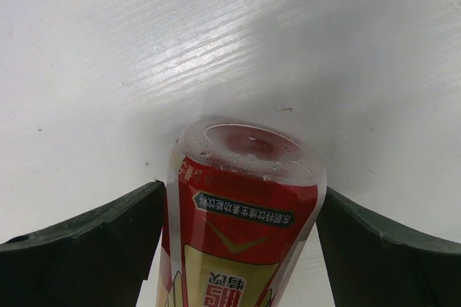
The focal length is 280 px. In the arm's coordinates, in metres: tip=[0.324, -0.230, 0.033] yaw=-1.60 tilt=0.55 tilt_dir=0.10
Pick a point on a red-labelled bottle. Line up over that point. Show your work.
Red-labelled bottle: pixel (246, 187)
Spot straight below the gripper: (238, 187)
Error right in the image: about 0.008 m
Error up in the image: about 0.020 m
Image right, in the arm's axes = (cos(yaw), sin(yaw)) = (cos(-1.60), sin(-1.60)) = (-0.029, -1.000)
Image up, in the arm's axes = (-sin(yaw), cos(yaw)) = (1.000, -0.029)
Move = error right * image right + error up * image up = 0.008 * (-0.029, -1.000) + 0.020 * (1.000, -0.029) = (0.020, -0.009) m
New position = tip + move = (0.324, -0.230) + (0.020, -0.009) = (0.344, -0.239) m
Length of the move = sqrt(0.020^2 + (-0.009)^2) = 0.022 m
Lined up already (within 0.02 m)? 0.022 >= 0.02, so no
